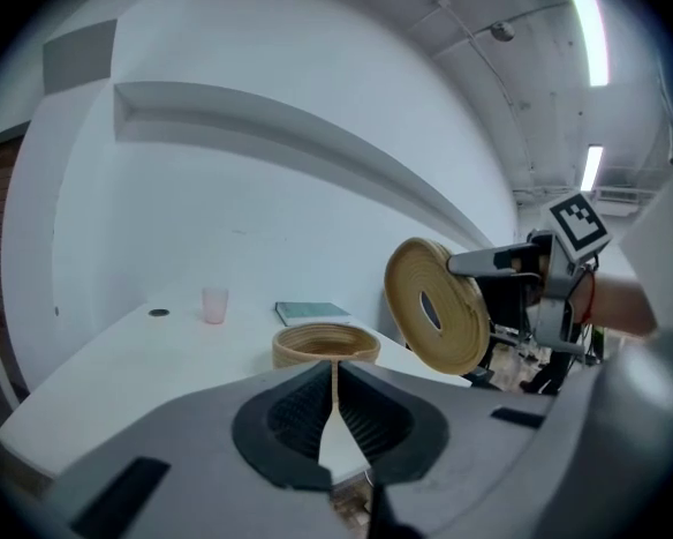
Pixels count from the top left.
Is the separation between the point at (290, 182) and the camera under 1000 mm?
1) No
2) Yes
2) Yes
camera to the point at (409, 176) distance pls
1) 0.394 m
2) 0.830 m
2) 0.830 m
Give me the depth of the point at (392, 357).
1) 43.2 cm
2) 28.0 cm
1) 43.2 cm
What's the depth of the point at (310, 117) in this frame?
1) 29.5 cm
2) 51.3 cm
2) 51.3 cm
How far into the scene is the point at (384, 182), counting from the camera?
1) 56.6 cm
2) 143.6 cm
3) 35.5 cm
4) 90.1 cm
4) 90.1 cm
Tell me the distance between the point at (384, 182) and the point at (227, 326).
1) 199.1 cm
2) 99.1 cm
2) 99.1 cm
